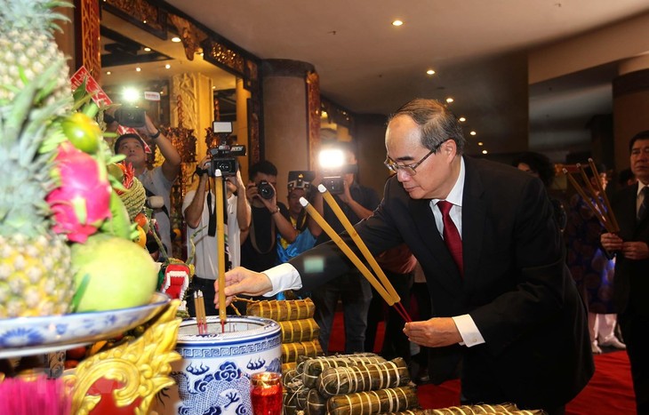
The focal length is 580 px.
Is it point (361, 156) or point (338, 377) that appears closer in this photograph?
point (338, 377)

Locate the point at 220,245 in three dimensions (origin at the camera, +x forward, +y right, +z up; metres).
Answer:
(0.92, -0.16, -0.06)

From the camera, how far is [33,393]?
50cm

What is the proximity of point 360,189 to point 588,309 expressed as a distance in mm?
2347

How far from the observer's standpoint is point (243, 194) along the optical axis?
127 inches

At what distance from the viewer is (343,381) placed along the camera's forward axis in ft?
3.28

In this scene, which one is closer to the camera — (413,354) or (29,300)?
(29,300)

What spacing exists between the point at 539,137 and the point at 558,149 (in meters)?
2.77

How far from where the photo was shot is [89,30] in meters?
3.76

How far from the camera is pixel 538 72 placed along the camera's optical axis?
7551 millimetres

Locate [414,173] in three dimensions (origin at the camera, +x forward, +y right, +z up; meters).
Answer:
(1.64, 0.26, 0.10)

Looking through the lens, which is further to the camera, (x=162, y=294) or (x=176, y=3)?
(x=176, y=3)

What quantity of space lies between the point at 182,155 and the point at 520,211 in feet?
13.6

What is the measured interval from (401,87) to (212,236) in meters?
6.48

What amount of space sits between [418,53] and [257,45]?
81.2 inches

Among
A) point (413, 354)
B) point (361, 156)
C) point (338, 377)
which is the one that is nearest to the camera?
point (338, 377)

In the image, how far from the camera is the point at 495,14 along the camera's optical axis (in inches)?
233

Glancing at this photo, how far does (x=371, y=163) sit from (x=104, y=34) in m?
7.32

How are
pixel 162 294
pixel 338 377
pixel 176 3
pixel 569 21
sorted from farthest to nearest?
pixel 569 21 > pixel 176 3 > pixel 338 377 > pixel 162 294

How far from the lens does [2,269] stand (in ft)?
1.45

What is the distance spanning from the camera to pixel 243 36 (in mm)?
6230

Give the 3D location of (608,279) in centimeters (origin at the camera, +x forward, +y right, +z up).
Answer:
(484, 237, -60)

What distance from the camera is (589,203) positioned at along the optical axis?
2.64 metres
